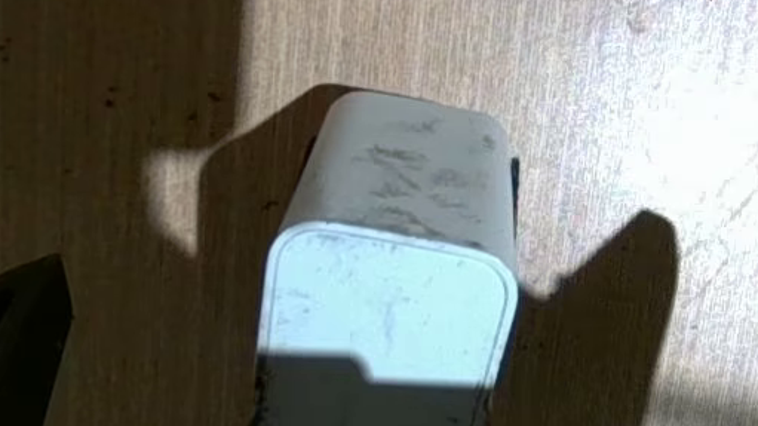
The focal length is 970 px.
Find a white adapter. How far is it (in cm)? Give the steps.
Pixel: (392, 290)
Edges: (261, 318), (498, 368)
Apparent size = sqrt((498 - 261)^2 + (368 - 318)^2) = 242 px
True size ≈ 2.7 cm
Depth = focal length * true size / apparent size = 970 * 2.7 / 242 = 10.8 cm
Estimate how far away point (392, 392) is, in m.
0.110
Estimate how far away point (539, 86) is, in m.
0.156
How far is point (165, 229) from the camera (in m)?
0.165
